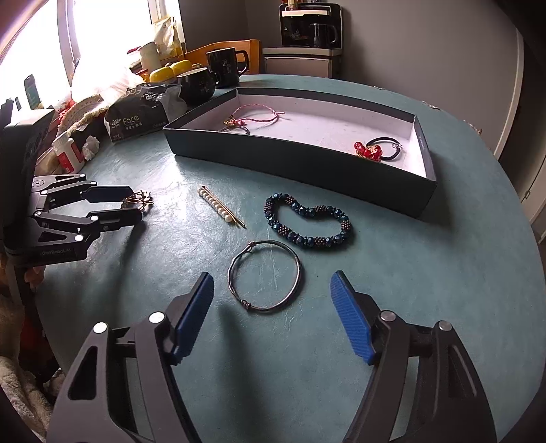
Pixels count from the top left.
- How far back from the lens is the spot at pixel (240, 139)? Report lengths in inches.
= 7.2
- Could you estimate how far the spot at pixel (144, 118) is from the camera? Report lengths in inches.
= 11.7
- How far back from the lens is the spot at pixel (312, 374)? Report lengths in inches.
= 3.6
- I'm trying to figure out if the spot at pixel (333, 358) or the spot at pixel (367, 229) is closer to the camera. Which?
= spot at pixel (333, 358)
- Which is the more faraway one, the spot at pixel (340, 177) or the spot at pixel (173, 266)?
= spot at pixel (340, 177)
